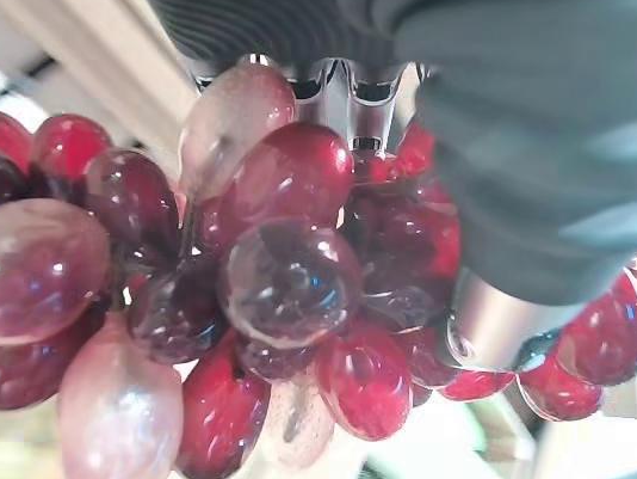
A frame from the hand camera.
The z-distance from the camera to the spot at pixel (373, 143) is 6 in.
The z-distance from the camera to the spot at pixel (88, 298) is 3 in.
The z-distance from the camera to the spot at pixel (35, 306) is 3 in.
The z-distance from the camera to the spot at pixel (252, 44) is 3 in.
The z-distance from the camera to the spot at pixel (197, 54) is 3 in.
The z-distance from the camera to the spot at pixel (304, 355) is 3 in.
